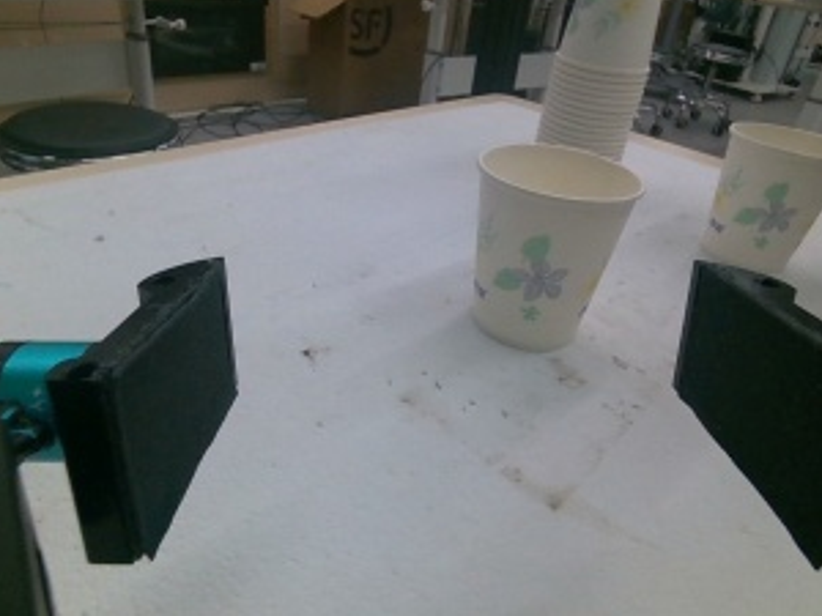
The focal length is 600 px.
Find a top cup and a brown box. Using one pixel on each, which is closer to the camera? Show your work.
Top cup: at (609, 31), depth ≈ 42.2 cm
Brown box: at (368, 23), depth ≈ 251.8 cm
Comparison: 42.2 < 251.8
Closer: top cup
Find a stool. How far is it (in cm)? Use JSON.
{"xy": [67, 132], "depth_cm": 106.8}
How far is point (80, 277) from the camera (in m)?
0.30
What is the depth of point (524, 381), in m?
0.26
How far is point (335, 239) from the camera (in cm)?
36.0
